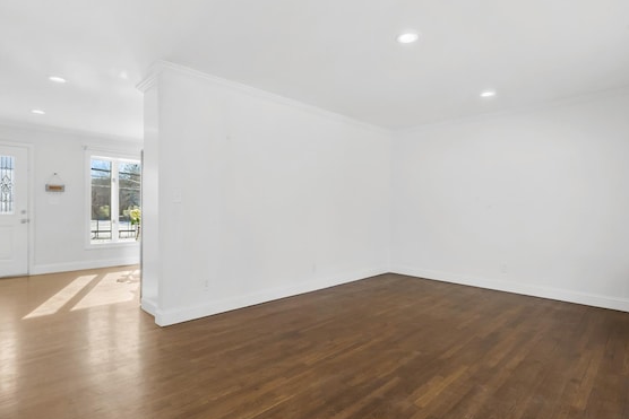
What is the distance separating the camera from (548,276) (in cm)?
477

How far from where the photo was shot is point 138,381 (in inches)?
97.4

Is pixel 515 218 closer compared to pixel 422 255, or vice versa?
pixel 515 218

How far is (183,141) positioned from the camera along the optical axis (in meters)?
3.71

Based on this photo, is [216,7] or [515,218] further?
[515,218]

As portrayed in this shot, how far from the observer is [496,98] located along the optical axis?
458cm

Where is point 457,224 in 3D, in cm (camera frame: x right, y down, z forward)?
(234, 24, 566)

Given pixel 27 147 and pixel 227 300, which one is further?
pixel 27 147

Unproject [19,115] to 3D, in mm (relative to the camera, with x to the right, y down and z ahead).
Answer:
(-4641, -1483, 5468)

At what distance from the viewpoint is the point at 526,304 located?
4.45 metres

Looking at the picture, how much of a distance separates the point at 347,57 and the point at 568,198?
355 centimetres

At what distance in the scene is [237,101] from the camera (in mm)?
4137

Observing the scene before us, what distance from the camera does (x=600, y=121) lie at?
14.3 feet

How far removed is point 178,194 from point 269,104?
1697 mm

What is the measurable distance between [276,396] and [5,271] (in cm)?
608

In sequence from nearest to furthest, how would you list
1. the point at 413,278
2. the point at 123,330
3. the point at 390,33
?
the point at 390,33 → the point at 123,330 → the point at 413,278

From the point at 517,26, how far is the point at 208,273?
375cm

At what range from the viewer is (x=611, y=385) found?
2.46 meters

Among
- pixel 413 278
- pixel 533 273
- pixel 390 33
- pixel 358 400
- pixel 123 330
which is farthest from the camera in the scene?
pixel 413 278

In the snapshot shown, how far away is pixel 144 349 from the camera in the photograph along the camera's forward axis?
3014 mm

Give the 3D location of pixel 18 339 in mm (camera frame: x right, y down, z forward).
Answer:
(-2703, 1186, 3213)

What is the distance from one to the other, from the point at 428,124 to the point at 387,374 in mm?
4553

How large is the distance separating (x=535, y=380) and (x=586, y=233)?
9.35 ft
